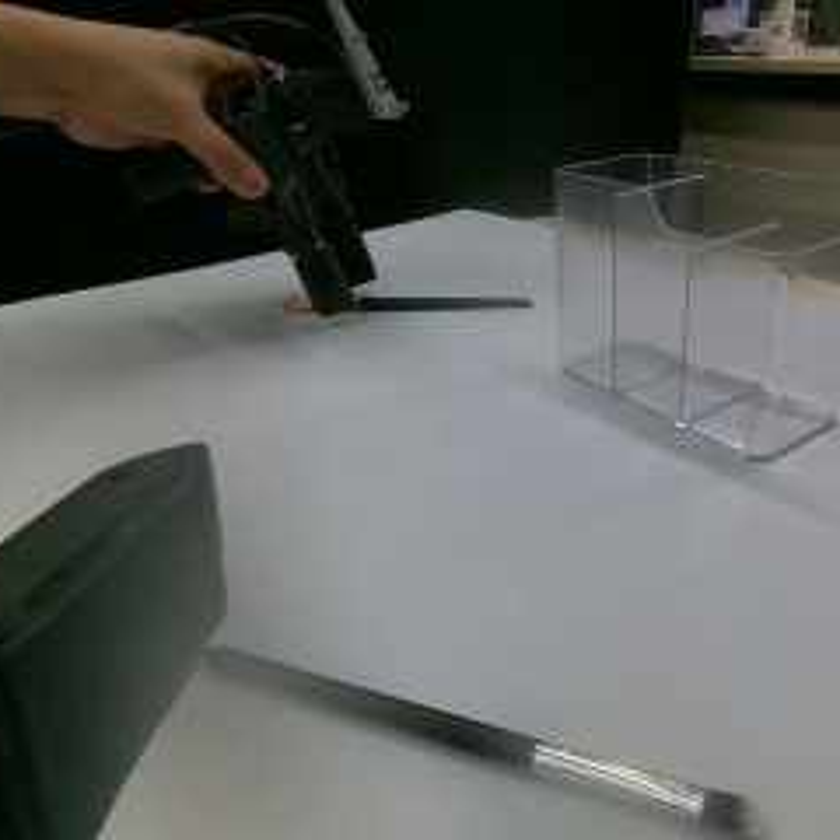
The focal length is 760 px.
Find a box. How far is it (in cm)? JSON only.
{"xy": [708, 250], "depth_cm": 28.7}
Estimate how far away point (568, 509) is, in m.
0.282
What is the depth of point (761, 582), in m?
0.241
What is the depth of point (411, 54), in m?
0.949
